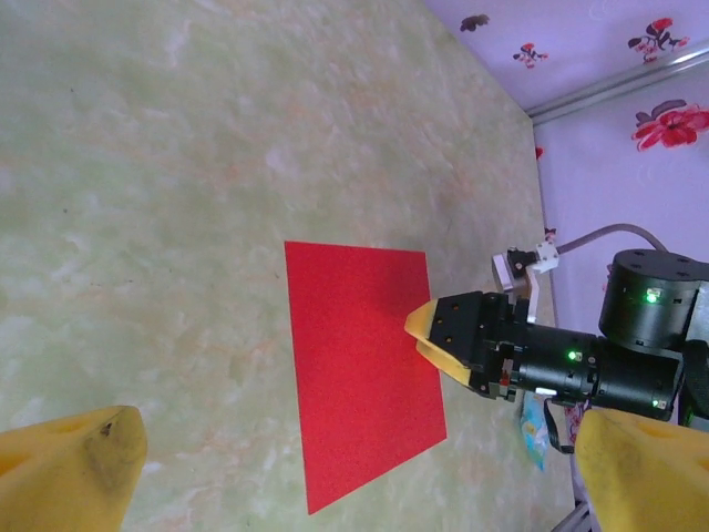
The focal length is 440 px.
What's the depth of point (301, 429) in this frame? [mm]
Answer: ~313 millimeters.
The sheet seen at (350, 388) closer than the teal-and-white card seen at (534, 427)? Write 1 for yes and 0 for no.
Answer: 1
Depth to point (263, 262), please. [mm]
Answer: ~310 millimeters.
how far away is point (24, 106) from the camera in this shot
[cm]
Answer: ~21.4 centimeters.
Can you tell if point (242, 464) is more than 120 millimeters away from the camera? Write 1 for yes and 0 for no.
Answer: 1
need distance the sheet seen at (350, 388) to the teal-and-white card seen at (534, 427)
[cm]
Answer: ~35.2 centimeters.
